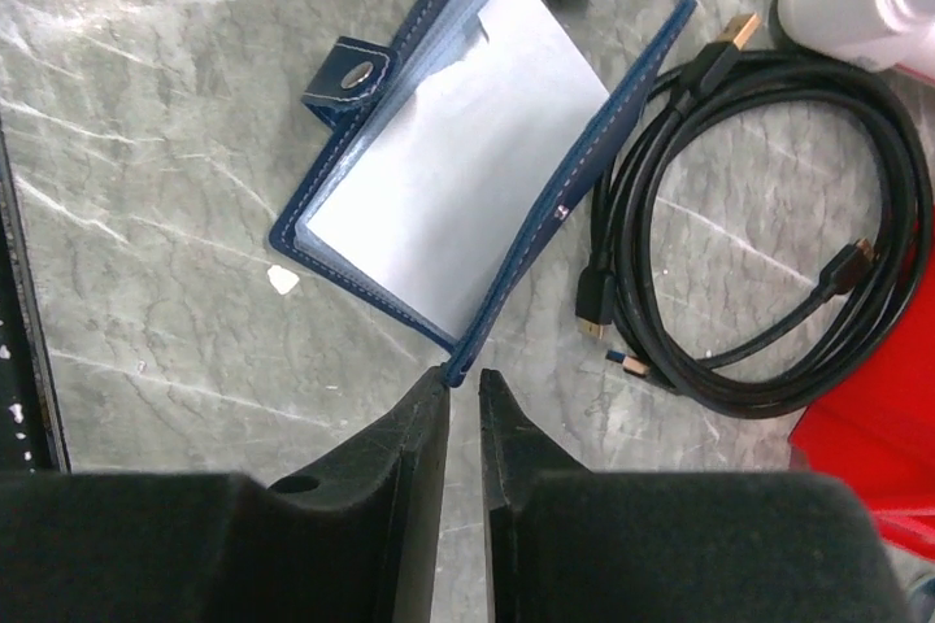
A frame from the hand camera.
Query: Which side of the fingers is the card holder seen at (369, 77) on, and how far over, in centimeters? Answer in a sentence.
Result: Measured sideways from the fingers, the position of the card holder seen at (369, 77) is 2.8 centimeters to the left.
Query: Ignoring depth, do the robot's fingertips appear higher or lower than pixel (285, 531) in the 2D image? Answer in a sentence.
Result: The robot's fingertips are higher in the 2D image.
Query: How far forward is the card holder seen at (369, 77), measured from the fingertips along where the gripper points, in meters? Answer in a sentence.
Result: Projected onto the approach axis, the distance from the fingertips to the card holder seen at (369, 77) comes to 0.075 meters.
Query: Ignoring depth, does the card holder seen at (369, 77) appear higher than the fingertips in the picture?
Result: Yes.
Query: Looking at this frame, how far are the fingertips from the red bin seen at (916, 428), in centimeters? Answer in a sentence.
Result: From the end effector fingertips to the red bin seen at (916, 428) it is 20.0 centimeters.
